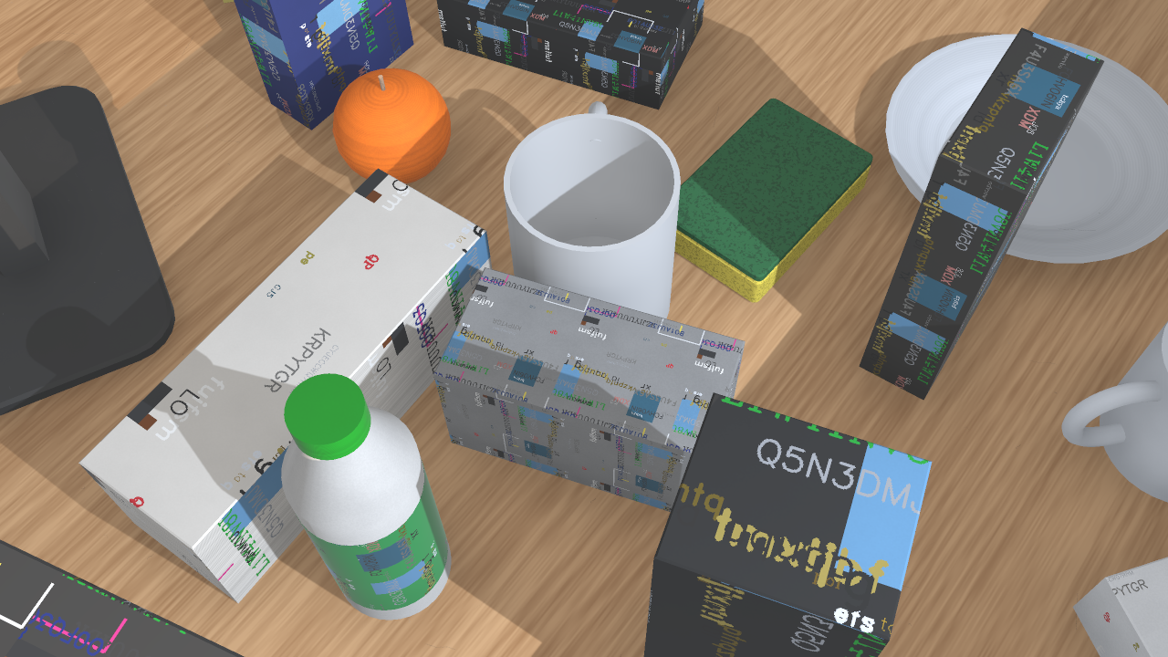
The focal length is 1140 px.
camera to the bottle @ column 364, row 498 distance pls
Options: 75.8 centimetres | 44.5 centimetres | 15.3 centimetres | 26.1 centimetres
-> 44.5 centimetres
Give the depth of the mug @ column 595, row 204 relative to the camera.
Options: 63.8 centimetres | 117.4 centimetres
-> 63.8 centimetres
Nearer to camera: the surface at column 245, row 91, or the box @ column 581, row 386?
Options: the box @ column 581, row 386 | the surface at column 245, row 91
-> the box @ column 581, row 386
